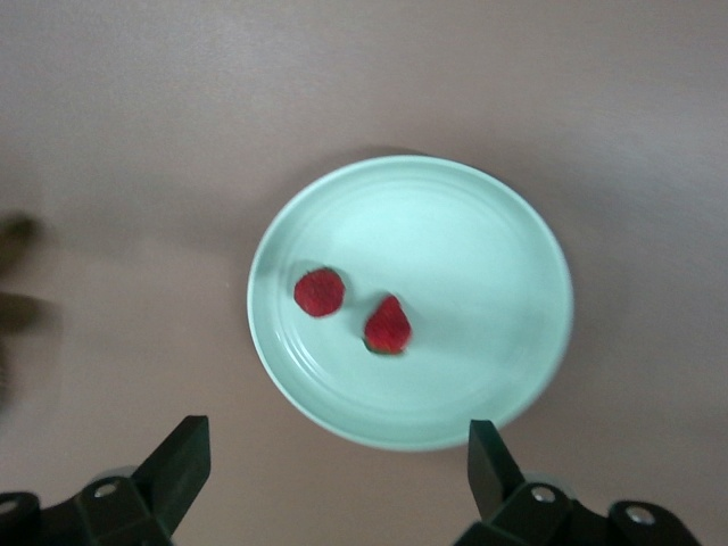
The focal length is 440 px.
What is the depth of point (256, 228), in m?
0.29
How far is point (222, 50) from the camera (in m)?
0.25
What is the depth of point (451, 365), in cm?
30.5
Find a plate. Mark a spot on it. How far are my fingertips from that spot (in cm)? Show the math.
Where the fingertips would meet: pixel (339, 444), depth ≈ 16.4 cm
Plate: pixel (477, 228), depth ≈ 27.0 cm
Ahead = object depth − fingertip depth = 27.0 − 16.4 = 10.6 cm
Right of the fingertips ≈ 7.7 cm
Down from the fingertips ≈ -9.3 cm
Total distance = √(ahead² + right² + down²) = √(10.6² + 7.7² + (-9.3)²) = 16.1 cm
